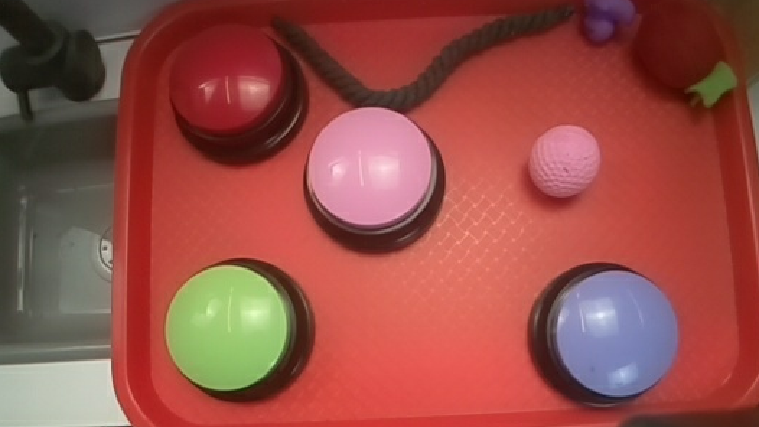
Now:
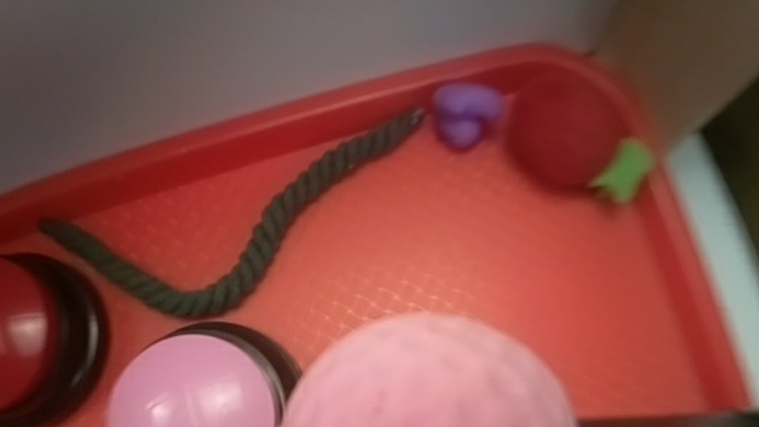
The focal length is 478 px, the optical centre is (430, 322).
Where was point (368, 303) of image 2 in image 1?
[504, 131]
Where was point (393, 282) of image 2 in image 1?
[523, 124]
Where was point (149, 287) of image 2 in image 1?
[347, 83]
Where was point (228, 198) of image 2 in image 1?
[415, 36]
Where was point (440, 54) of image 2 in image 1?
out of view
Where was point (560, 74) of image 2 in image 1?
[683, 5]
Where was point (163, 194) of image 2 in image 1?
[367, 21]
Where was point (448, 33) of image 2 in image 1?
out of view
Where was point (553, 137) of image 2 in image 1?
[667, 48]
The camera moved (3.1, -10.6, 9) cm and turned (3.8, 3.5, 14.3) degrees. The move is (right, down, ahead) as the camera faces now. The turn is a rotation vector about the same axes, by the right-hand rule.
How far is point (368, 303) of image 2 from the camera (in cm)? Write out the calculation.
Match in image 1: (504, 131)
Lens distortion: small
With the camera's turn undone = (504, 131) rotated by (-3.8, -3.5, -14.3) degrees = (429, 159)
Parallax in y = 159 - 303 = -144 px
Pixels from centre = 159 - 322 = -163 px
Depth = (focal length * move down - pixels from centre * move ahead) / parallax = (478 * (-10.6) - (-163) * 9) / (-144) = (-5066.8 - (-1467)) / (-144) = -3599.8 / (-144) = 25.0 cm
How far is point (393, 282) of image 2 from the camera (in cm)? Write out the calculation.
Match in image 1: (523, 124)
Lens distortion: small
With the camera's turn undone = (523, 124) rotated by (-3.8, -3.5, -14.3) degrees = (445, 149)
Parallax in y = 149 - 282 = -133 px
Pixels from centre = 149 - 322 = -173 px
Depth = (focal length * move down - pixels from centre * move ahead) / parallax = (478 * (-10.6) - (-173) * 9) / (-133) = (-5066.8 - (-1557)) / (-133) = -3509.8 / (-133) = 26.4 cm
